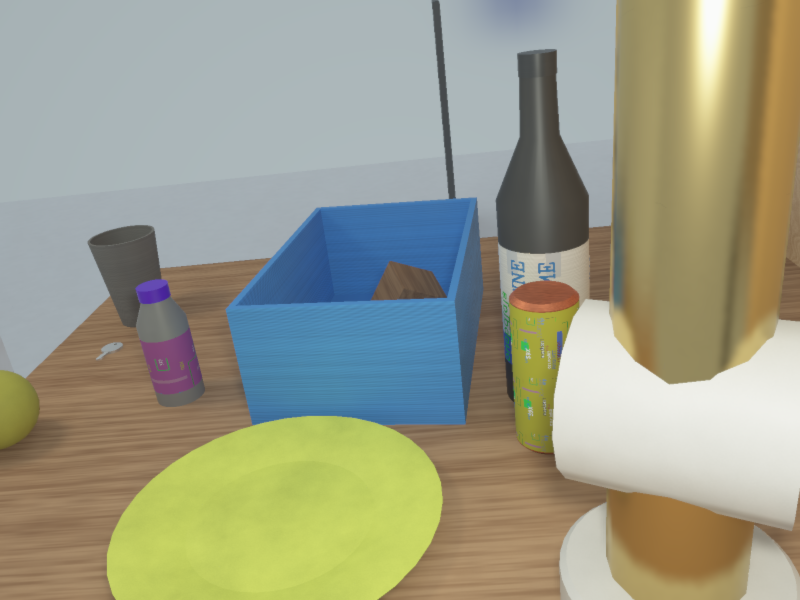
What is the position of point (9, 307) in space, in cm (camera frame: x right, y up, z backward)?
(-179.5, -3.4, -325.0)

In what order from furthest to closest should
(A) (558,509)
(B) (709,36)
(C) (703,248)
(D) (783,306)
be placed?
1. (D) (783,306)
2. (A) (558,509)
3. (C) (703,248)
4. (B) (709,36)

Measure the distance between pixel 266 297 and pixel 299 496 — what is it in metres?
0.21

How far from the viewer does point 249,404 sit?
0.65 meters

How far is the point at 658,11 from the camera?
27.9 centimetres

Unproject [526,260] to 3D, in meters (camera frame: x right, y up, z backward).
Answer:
(0.103, 0.032, -0.575)

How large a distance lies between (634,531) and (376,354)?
287 millimetres

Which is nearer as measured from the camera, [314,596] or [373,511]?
[314,596]

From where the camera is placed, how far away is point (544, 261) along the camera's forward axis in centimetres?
57.0

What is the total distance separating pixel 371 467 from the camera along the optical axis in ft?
1.87

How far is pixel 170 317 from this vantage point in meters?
0.68

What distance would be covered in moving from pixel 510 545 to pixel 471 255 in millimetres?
337

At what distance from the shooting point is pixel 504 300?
61.4 centimetres

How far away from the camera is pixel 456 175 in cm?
455.6

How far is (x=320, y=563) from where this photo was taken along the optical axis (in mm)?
485

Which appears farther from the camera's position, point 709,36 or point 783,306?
point 783,306

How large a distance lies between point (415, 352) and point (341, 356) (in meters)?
0.07
